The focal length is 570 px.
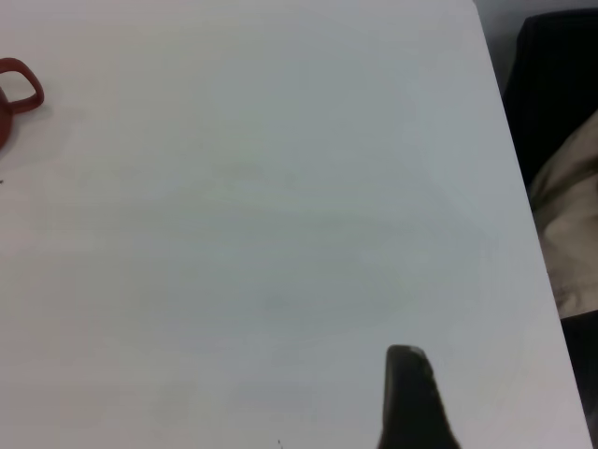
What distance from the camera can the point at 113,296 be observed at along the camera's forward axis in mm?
467

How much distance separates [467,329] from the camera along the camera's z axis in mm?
476

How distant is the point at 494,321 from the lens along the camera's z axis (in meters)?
0.482

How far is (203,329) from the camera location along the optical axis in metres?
0.458

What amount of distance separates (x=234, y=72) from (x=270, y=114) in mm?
68

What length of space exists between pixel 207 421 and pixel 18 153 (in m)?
0.307

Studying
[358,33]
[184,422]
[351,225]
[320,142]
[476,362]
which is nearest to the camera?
[184,422]

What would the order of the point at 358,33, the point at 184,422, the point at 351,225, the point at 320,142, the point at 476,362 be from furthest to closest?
the point at 358,33 → the point at 320,142 → the point at 351,225 → the point at 476,362 → the point at 184,422

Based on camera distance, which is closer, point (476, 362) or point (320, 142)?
point (476, 362)

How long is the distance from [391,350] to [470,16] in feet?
1.431

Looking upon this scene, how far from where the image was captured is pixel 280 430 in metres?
0.423

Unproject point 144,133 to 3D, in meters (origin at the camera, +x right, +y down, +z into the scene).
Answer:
(-0.146, -0.094, 0.557)

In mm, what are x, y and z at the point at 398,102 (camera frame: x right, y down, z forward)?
(111, -134, 603)

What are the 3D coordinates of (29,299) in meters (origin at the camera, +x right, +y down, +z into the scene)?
(-0.212, 0.057, 0.461)

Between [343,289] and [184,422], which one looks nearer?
[184,422]

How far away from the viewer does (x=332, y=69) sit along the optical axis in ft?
2.037

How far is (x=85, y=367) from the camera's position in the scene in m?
0.436

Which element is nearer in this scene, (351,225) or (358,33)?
(351,225)

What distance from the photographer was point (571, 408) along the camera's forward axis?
449 mm

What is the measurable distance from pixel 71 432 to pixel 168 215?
0.193 m

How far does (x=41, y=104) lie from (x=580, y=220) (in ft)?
1.991

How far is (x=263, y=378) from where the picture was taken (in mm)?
442

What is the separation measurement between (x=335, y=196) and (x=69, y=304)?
0.819 feet
